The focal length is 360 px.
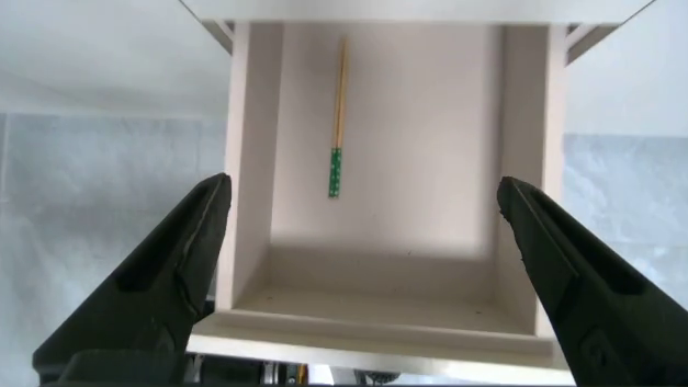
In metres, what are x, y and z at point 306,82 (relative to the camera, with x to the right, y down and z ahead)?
(-0.055, -0.164, 0.531)

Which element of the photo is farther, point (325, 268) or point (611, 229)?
point (611, 229)

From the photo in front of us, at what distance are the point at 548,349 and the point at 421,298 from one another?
0.179 meters

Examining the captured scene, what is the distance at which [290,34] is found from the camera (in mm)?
523

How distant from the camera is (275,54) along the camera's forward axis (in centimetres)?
49.8

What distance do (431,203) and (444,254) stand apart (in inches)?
2.92

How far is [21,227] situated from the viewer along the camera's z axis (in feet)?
3.102

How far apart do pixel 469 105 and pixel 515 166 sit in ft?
0.387

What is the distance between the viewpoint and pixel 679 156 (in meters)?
0.784

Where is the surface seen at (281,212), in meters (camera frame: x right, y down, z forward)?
(-0.092, 0.027, 0.529)

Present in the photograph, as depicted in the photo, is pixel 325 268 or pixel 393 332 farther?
pixel 325 268

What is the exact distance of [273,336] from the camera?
0.351 meters

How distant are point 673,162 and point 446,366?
81.3 cm

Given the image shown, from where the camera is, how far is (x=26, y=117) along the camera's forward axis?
0.947m

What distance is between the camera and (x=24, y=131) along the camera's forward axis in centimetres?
94.7

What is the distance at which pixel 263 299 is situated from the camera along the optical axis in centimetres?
42.7

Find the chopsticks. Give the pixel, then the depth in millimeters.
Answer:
(339, 107), 536 millimeters

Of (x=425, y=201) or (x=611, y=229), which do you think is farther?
(x=611, y=229)
